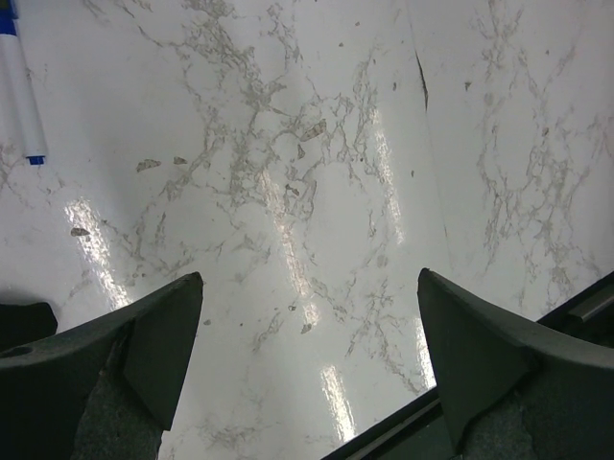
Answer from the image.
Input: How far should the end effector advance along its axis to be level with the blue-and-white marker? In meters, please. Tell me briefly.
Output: I'd say 0.116 meters.
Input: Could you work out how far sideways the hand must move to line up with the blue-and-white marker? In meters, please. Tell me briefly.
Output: For the blue-and-white marker: 0.169 meters to the left.
